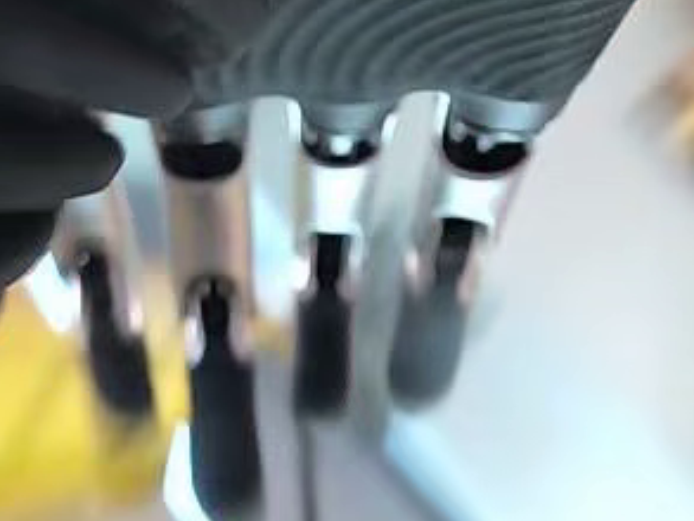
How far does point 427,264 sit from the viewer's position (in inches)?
5.36

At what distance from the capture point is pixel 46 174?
0.06 m

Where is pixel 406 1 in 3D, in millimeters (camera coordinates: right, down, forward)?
(6, -27, 84)

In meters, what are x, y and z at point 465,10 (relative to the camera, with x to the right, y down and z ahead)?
(0.012, -0.026, 0.086)

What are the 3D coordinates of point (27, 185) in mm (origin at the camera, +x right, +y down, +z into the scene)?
(-28, -7, 62)

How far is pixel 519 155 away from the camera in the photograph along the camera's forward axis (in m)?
0.12

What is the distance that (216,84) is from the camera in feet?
0.34

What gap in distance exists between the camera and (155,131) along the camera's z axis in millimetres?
113

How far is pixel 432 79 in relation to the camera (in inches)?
3.92

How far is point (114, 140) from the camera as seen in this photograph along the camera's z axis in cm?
7.3

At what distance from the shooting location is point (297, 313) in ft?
0.48

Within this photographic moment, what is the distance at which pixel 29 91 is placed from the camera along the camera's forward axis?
0.06 m
